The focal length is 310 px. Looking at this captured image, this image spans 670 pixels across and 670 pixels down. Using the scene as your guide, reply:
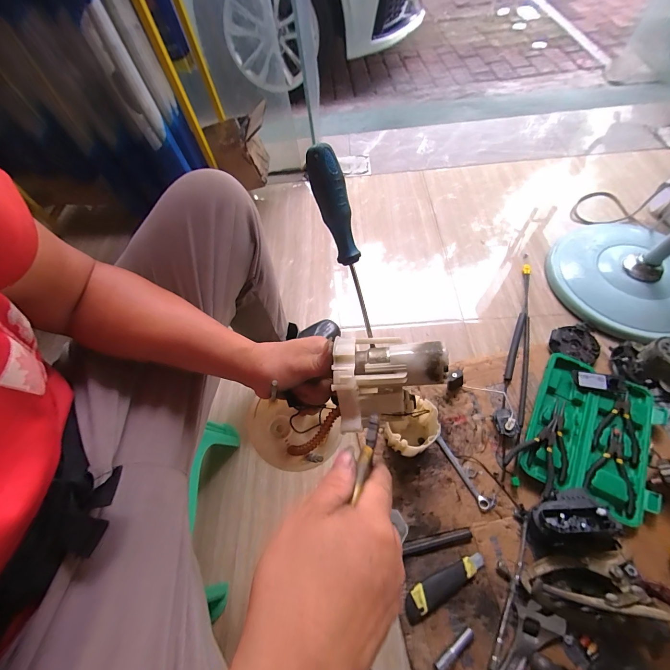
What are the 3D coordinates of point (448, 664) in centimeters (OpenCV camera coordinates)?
(18.1, 52.7, 48.9)

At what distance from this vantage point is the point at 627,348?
734 millimetres

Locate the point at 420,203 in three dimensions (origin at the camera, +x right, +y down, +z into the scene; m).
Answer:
(0.295, -0.454, 1.057)

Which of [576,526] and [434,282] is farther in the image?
[434,282]

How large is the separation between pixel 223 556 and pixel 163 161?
94.8cm

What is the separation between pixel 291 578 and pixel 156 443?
0.834 feet

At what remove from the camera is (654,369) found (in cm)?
68.9

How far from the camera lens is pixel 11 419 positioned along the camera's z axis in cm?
21.7

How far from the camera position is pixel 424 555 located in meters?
0.576

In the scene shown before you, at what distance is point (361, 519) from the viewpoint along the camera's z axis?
7.03 inches

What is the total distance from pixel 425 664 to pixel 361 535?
559 millimetres

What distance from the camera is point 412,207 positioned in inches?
41.96

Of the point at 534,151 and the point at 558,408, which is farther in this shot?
the point at 534,151

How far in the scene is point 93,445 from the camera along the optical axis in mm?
311

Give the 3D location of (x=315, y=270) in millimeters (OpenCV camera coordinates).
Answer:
(-61, -197, 942)

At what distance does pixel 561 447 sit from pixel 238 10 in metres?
2.034

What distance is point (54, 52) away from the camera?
62.9 cm

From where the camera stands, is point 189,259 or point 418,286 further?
point 418,286

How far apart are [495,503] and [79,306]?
2.436 ft

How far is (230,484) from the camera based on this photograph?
2.308ft

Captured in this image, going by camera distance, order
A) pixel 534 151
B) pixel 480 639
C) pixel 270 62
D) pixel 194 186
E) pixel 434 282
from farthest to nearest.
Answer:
1. pixel 270 62
2. pixel 534 151
3. pixel 434 282
4. pixel 480 639
5. pixel 194 186

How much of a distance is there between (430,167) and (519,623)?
1324 mm

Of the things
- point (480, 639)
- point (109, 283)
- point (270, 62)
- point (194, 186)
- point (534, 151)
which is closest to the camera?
point (109, 283)
